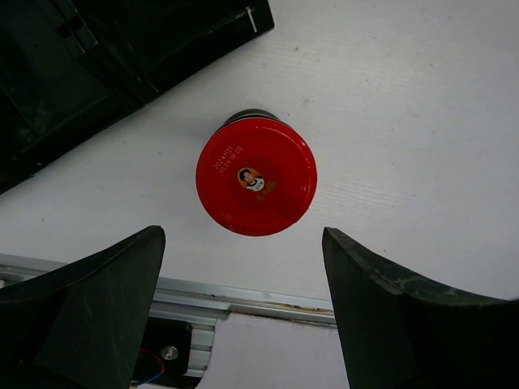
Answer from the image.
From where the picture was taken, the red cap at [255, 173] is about one hundred sixty-nine millimetres away.
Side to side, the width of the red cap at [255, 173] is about sixty-four millimetres.
